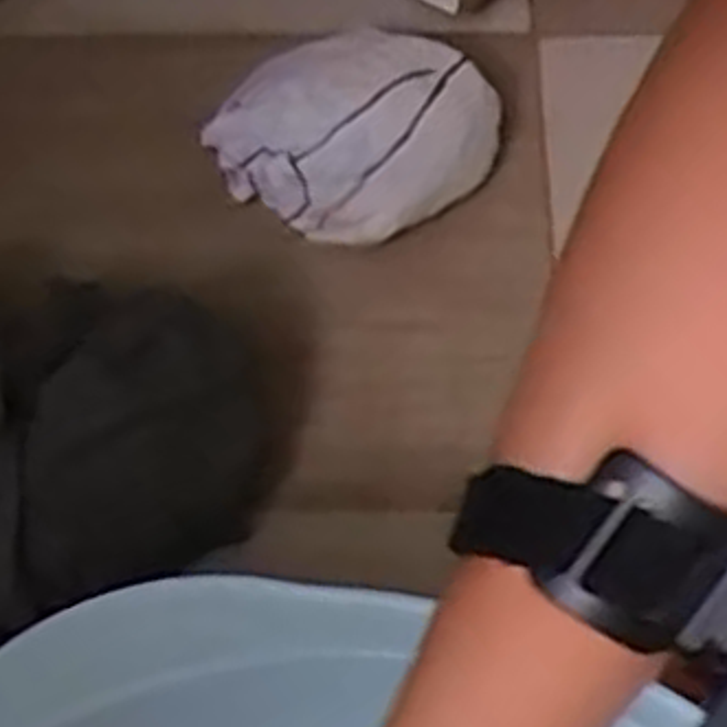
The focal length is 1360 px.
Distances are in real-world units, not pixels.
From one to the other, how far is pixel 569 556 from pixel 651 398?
37 millimetres

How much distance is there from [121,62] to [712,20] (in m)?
0.492

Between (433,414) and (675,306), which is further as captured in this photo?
(433,414)

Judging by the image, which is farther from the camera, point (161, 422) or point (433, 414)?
point (433, 414)

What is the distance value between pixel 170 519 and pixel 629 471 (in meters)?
0.229

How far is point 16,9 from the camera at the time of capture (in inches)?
28.93

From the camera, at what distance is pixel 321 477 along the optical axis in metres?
0.539

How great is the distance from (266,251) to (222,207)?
4.3cm

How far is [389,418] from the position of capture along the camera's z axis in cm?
55.8

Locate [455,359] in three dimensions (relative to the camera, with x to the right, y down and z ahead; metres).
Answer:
(0.039, -0.001, 0.575)

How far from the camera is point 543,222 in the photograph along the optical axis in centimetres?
62.1

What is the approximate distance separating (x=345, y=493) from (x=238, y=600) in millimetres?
165

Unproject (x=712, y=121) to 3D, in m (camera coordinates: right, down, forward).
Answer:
(0.068, -0.046, 0.267)

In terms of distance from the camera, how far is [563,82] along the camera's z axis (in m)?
0.687

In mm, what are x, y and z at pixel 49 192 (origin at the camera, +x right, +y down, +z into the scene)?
(-147, -79, 645)

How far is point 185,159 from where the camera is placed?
0.681 metres

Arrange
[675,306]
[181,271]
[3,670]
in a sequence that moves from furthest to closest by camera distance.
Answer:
[181,271], [3,670], [675,306]

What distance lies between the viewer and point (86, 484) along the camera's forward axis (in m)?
0.452

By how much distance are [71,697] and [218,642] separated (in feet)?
0.135

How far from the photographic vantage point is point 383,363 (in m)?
0.575

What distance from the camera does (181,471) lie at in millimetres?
473

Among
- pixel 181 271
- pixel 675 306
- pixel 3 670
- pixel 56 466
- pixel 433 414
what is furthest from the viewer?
pixel 181 271

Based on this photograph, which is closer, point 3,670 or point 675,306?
point 675,306
